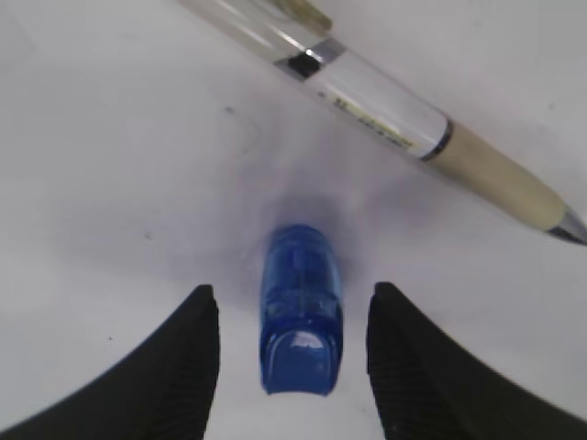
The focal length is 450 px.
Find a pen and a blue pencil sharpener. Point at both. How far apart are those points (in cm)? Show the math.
Pen: at (404, 129), depth ≈ 10.4 cm
Blue pencil sharpener: at (300, 308), depth ≈ 9.9 cm
Offset in the image plane ≈ 4.7 cm
Depth offset = 10.4 - 9.9 = 0.5 cm
Total distance = √(offset in the image plane² + depth offset²) = √(4.7² + 0.5²) = 4.7 cm
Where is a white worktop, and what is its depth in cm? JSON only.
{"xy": [110, 137], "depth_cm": 11.5}
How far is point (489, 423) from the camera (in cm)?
6.2
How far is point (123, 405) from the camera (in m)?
0.07
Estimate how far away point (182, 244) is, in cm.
13.0
